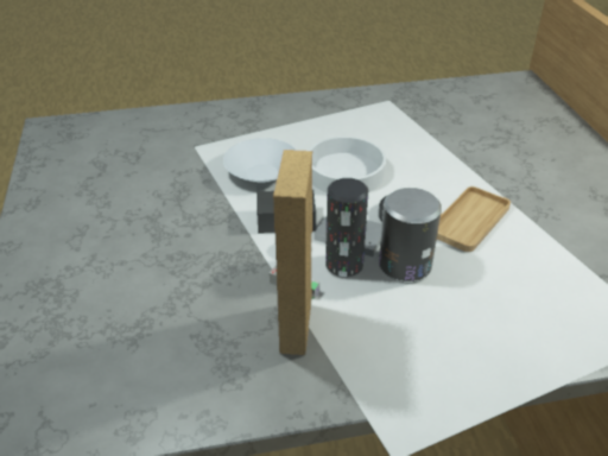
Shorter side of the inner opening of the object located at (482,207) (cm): 7
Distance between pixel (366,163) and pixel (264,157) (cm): 17
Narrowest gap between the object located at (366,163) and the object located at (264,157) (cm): 1
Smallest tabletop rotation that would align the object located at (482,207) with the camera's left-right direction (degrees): 52
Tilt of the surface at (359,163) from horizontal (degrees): 0
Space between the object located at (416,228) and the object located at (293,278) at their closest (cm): 11
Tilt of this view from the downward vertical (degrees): 51
